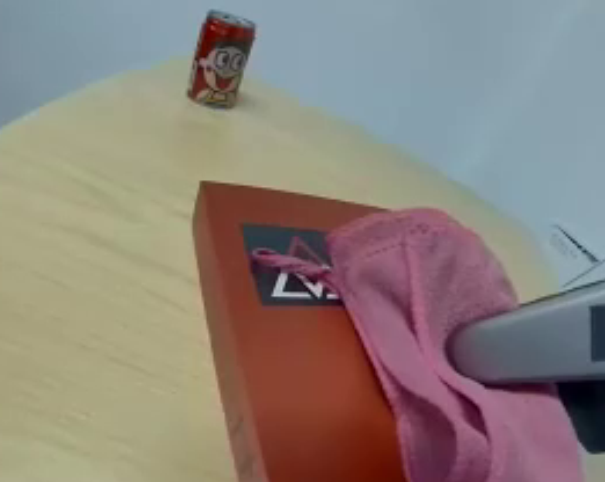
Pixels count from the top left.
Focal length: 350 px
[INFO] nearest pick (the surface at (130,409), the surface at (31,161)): The surface at (130,409).
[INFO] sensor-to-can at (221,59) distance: 32.3 cm.
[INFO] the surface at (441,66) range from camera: 92.6 cm.
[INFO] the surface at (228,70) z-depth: 33.2 cm.
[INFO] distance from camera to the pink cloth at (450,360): 12.7 cm.
